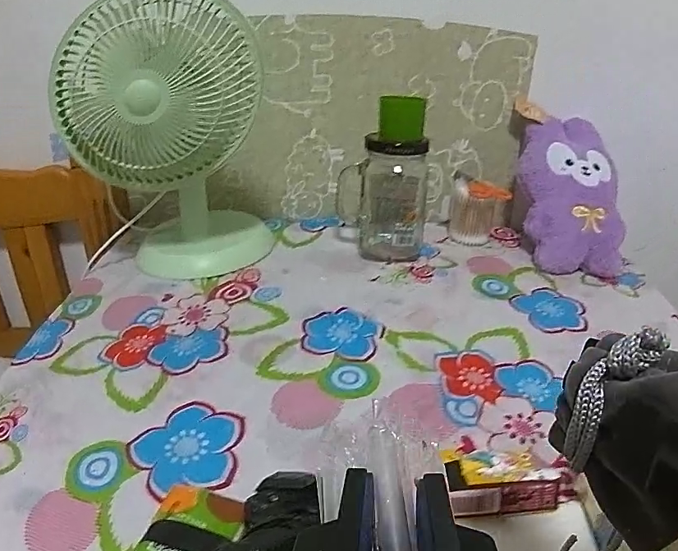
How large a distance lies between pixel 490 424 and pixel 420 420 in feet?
0.169

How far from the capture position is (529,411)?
1.157ft

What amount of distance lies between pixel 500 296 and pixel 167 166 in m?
0.363

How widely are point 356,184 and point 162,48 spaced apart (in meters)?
0.353

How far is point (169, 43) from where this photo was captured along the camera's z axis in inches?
15.71

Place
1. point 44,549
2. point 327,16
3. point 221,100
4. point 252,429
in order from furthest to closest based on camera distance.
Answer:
point 327,16 → point 221,100 → point 252,429 → point 44,549

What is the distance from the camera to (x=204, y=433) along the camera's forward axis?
337 mm

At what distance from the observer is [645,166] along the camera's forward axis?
649mm

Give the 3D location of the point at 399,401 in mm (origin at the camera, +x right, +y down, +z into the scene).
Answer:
(45, 93, 367)

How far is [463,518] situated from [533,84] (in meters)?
0.575

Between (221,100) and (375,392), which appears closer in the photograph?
(375,392)

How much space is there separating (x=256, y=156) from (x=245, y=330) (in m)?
0.310

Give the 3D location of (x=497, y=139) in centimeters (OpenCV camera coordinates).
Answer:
(21.0, -19.2, 65.4)

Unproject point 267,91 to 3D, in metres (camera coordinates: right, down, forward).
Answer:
(-0.098, -0.246, 0.638)

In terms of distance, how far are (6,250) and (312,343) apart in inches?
24.13

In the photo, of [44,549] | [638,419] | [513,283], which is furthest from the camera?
[513,283]

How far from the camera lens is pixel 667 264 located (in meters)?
0.717

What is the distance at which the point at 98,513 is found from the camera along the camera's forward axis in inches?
10.60

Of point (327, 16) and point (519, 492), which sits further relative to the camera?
point (327, 16)

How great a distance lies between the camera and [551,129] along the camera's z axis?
1.972 feet

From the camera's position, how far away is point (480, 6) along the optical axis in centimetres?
57.4

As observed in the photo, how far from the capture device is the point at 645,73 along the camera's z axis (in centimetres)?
58.9

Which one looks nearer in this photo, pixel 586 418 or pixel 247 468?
pixel 586 418
